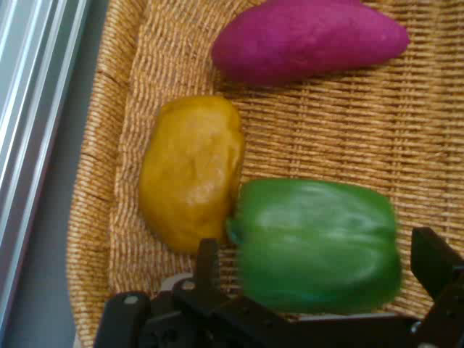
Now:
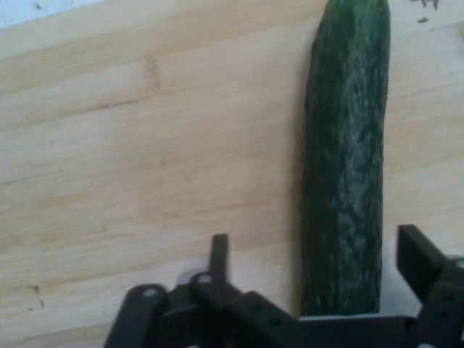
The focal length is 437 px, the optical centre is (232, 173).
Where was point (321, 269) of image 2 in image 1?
out of view
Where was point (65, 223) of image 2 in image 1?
out of view
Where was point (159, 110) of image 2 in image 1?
out of view
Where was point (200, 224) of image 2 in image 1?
out of view
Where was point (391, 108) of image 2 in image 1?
out of view
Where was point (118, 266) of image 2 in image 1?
out of view
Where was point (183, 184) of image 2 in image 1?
out of view
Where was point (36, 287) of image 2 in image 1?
out of view
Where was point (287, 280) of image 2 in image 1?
out of view
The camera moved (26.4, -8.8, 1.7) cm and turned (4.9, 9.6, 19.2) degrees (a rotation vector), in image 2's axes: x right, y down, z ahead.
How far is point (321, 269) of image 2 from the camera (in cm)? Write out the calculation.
In image 1: out of view, so can't triangulate
Estimated depth ≈ 18.8 cm
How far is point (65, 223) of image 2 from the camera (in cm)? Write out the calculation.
In image 1: out of view, so can't triangulate
Estimated depth ≈ 24.5 cm
